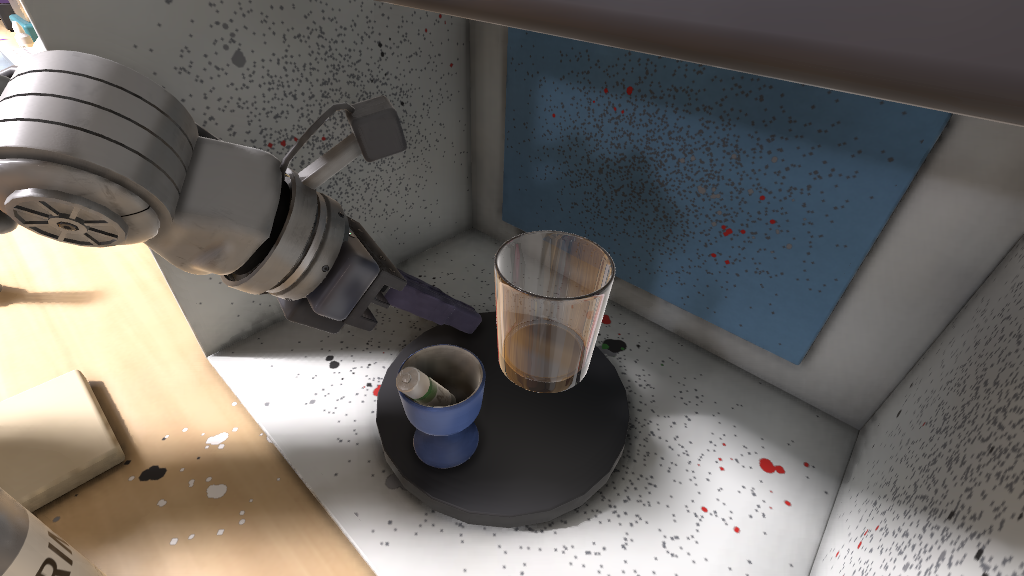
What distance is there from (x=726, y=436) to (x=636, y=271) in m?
0.15

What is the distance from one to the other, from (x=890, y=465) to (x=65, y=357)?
56.8 centimetres

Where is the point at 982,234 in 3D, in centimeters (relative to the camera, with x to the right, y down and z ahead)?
(25.1, -2.9, 24.6)

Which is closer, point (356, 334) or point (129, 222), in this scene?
point (129, 222)

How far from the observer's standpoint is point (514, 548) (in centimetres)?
26.4

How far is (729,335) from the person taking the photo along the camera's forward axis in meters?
0.38

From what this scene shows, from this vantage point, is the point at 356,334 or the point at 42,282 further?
the point at 42,282

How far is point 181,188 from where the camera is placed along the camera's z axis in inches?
7.94

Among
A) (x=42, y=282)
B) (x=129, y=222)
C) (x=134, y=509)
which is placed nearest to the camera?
(x=129, y=222)

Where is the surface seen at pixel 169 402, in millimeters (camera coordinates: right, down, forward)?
(-253, 84, 340)

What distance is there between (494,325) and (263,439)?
187 mm

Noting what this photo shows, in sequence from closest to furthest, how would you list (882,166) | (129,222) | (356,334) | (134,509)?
(129,222) < (882,166) < (134,509) < (356,334)

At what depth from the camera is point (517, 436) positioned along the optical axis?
304 millimetres

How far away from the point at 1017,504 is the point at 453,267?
1.362 feet

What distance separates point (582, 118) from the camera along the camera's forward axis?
37.1cm

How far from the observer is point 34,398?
321 mm

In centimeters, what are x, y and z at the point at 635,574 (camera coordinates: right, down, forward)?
(6.8, 15.9, 25.6)

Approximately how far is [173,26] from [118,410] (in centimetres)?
26.4

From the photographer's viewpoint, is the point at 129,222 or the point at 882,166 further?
the point at 882,166

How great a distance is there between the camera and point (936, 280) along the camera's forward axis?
26.8cm

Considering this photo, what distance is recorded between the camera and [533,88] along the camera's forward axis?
0.39 meters

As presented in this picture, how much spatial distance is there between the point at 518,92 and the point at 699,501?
34.4 cm

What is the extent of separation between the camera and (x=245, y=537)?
0.27m
